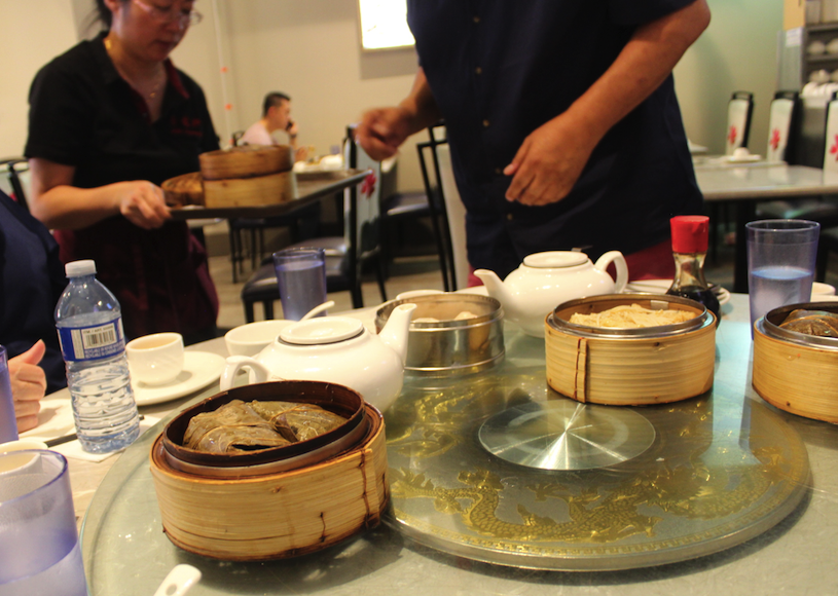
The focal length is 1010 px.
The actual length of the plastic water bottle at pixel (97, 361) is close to 19.6 cm.
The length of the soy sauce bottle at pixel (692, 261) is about 13.0 cm.
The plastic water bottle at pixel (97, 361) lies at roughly 102.9 cm from the camera.
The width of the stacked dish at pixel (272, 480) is 17.8 cm.
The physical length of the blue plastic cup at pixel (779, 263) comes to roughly 14.0 cm.
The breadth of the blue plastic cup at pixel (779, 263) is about 7.7 cm.
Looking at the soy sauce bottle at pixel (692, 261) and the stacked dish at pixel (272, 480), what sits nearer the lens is the stacked dish.
